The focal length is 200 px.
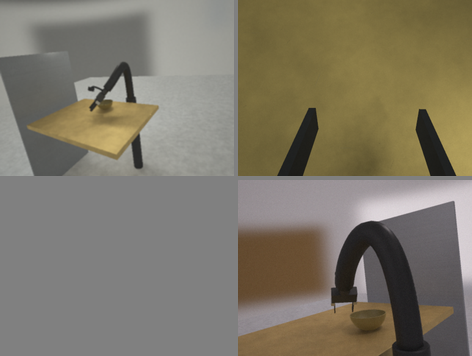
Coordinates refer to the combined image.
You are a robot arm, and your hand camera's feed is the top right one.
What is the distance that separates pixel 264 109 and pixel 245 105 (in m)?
0.020

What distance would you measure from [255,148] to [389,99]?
0.127 m

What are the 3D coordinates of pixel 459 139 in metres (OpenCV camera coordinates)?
(0.089, 0.045, 0.162)

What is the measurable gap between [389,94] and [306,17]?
132 millimetres

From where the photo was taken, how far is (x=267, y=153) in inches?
6.99

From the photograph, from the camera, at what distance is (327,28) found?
0.219 m

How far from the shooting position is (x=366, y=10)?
222 millimetres

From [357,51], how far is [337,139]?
90 millimetres

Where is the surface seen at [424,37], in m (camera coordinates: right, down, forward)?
(0.073, -0.053, 0.201)

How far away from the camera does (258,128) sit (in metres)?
0.187

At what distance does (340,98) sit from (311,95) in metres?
0.028

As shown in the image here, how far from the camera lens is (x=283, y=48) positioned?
21.6 cm

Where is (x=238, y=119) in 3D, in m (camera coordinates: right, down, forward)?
(-0.110, 0.030, 0.192)

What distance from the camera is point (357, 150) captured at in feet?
0.554

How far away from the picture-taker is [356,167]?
0.164 m

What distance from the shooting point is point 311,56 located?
0.683 ft

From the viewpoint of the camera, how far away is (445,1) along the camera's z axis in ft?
0.705

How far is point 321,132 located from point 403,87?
0.283 feet
